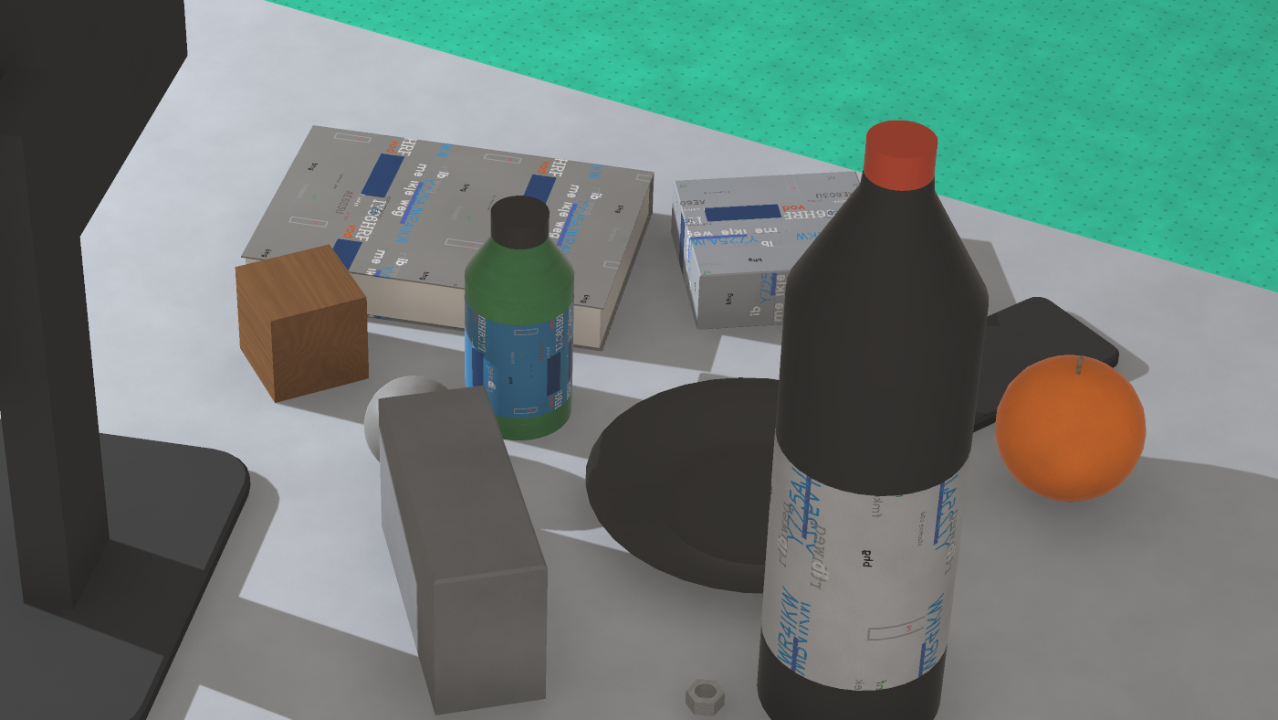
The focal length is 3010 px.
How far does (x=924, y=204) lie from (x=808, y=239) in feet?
1.379

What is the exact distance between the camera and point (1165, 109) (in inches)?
144.93

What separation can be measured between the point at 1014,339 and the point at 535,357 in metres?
0.280

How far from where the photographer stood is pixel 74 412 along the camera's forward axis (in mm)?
1417

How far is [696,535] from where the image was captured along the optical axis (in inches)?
60.00

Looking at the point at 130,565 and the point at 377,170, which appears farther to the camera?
the point at 377,170

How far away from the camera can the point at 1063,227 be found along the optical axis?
3466mm

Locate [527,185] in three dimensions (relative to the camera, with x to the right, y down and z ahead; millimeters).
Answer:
(-64, -100, 1732)

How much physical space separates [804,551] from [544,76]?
2.398m

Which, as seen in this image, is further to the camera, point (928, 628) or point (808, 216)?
point (808, 216)

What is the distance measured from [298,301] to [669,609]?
0.271 m

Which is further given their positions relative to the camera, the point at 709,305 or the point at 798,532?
the point at 709,305

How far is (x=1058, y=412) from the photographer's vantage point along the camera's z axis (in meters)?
1.518

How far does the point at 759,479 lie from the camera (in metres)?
1.562

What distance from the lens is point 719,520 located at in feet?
5.034

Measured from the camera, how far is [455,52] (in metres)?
3.738

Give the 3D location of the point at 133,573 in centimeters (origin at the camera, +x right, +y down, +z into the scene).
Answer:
(-24.8, 10.5, 147.9)
